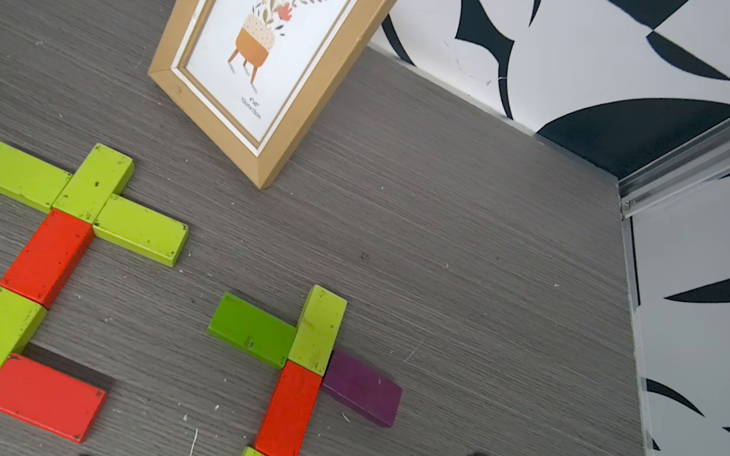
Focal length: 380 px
Input: Depth reading at the spot at 352,306?
a. 66.0 centimetres b. 30.7 centimetres c. 6.6 centimetres d. 14.3 centimetres
Output: b
Input: Check which of the spot at 383,301 and the spot at 29,418 is farther from the camera.
a. the spot at 29,418 b. the spot at 383,301
Output: b
Input: Is the spot at 361,119 more in the foreground than the spot at 398,48?
a. Yes b. No
Output: a
Input: is the spot at 77,222 further away than 40 centimetres from cam
a. No b. Yes
Output: a
